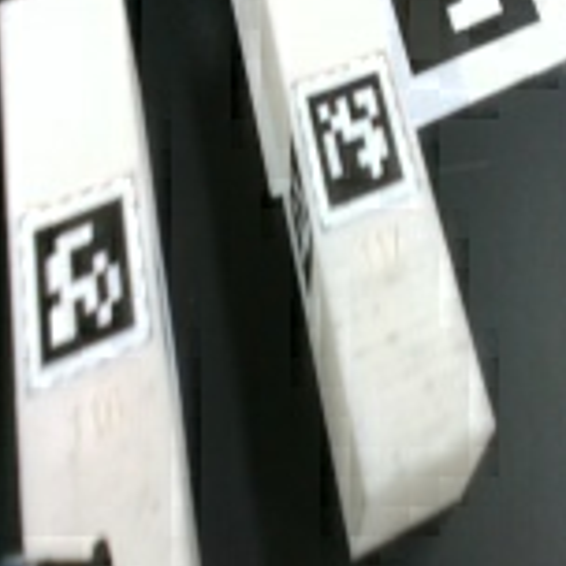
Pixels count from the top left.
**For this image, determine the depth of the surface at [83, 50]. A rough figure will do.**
It's about 15 cm away.

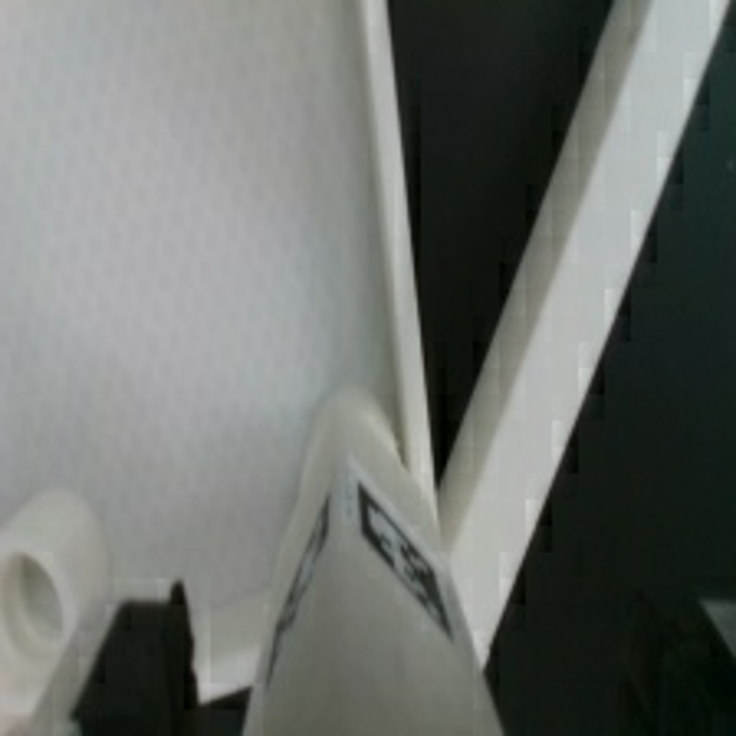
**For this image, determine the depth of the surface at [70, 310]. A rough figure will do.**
It's about 17 cm away.

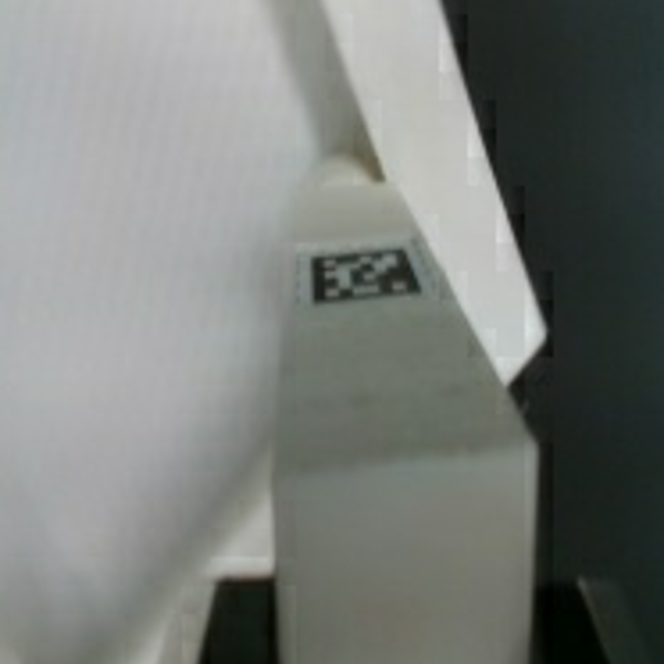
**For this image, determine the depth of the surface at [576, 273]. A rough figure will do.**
It's about 20 cm away.

